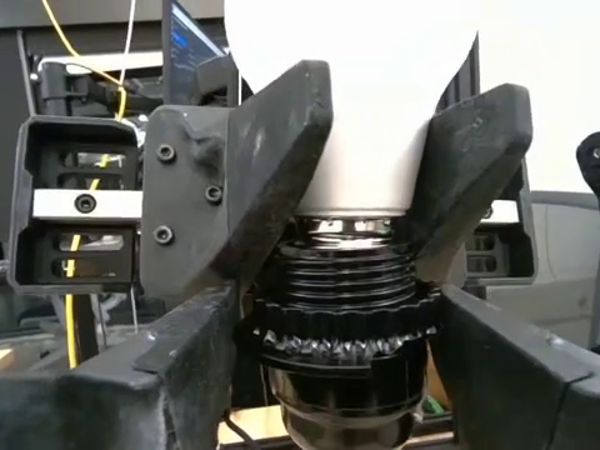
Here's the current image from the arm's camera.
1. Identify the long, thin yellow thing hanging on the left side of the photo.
It is a yellow cable.
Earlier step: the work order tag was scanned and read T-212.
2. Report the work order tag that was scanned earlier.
The work order tag was T-212.
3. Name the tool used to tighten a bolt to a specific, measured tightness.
a torque wrench
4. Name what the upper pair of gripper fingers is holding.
a white light bulb
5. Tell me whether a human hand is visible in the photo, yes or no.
No, there is no human hand in view.
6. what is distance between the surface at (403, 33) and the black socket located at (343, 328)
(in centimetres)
Somewhere around 6.7 cm.
